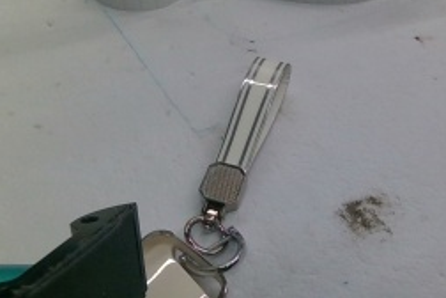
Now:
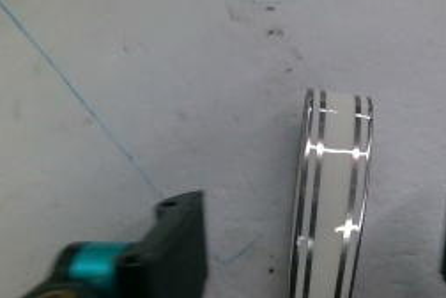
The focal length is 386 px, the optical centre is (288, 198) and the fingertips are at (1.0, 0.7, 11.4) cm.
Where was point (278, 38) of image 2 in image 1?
[253, 53]
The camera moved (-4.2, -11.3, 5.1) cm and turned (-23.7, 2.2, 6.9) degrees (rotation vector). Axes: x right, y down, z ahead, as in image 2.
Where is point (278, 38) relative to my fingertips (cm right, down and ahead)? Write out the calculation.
In image 1: (253, 53)
Lens distortion: small
Corrected for the turn = (253, 53) rotated by (23.7, -2.2, -6.9) degrees = (190, -171)
Shift in y = -171 − 38 = -209 px
Pixels from centre = -171 − 198 = -369 px
Depth = (focal length × move down − pixels from centre × move ahead) / shift = (386 × (-11.3) − (-369) × 5.1) / (-209) = (-4361.8 − (-1881.9)) / (-209) = -2479.9 / (-209) = 11.9 cm
Right of the camera = (x − centre x) × depth / focal length = (278 − 288) × 11.9 / 386 = -0.3 cm
Down from the camera = (y − centre y) × depth / focal length = (38 − 198) × 11.9 / 386 = -4.9 cm
From the fingertips = (right, down, depth) − fingertips = (-0.3, -4.9, 11.9) − (1.0, 0.7, 11.4) = (-1.3, -5.6, 0.5) cm
If I closed now, would that point be between the fingertips? no
